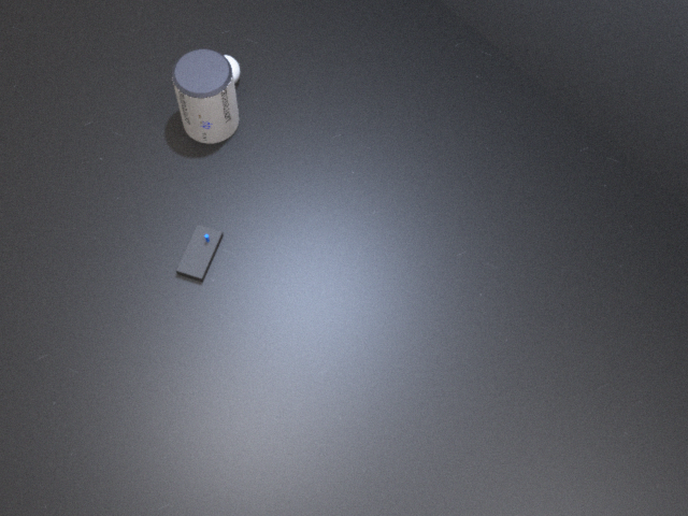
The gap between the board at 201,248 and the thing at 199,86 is 4.8 inches.
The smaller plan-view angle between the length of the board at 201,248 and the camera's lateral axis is 72 degrees.
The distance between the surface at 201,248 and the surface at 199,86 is 7.8 inches.
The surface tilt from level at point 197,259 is 0 degrees.
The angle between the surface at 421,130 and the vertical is 90 degrees.
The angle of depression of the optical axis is 64 degrees.
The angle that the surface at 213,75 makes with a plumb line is 90 degrees.
